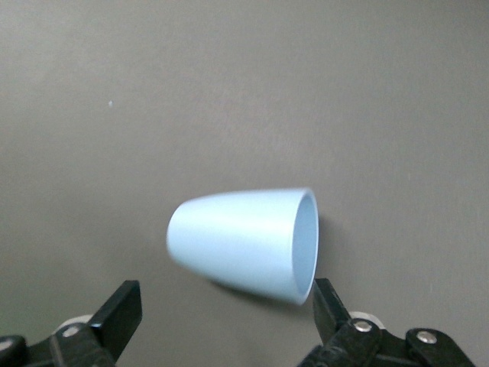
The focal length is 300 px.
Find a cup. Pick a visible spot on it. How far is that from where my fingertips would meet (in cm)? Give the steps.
Where the fingertips would meet: at (228, 298), depth ≈ 16.4 cm
Cup: at (250, 241), depth ≈ 20.5 cm
Ahead = object depth - fingertip depth = 20.5 - 16.4 = 4.1 cm
Right of the fingertips ≈ 1.3 cm
Down from the fingertips ≈ -2.5 cm
Distance = √(ahead² + right² + down²) = √(4.1² + 1.3² + (-2.5)²) = 5.0 cm
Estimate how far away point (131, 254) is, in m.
0.301
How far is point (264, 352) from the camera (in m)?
0.240
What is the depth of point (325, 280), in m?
0.145
